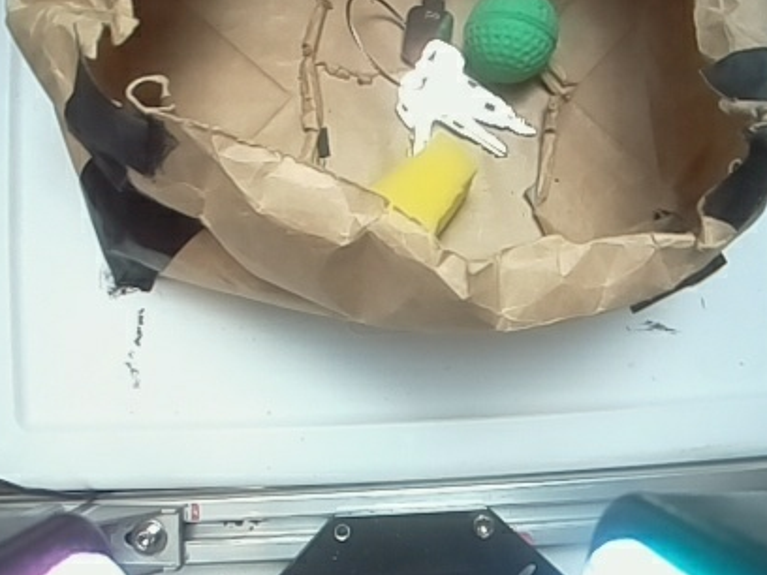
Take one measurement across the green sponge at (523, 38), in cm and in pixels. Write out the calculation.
Actual size: about 4.0 cm
Endpoints: (464, 33), (557, 41)
Apparent size = sqrt((557 - 464)^2 + (41 - 33)^2) = 93 px
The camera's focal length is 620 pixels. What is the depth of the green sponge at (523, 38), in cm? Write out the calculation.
Depth = focal length * actual size / apparent size = 620 * 4.0 / 93 = 26.7 cm
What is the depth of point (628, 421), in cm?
28.2
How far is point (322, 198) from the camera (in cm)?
17.6
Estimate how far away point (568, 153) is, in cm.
28.6
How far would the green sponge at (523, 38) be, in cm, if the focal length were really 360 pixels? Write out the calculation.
Depth = focal length * actual size / apparent size = 360 * 4.0 / 93 = 15.5 cm
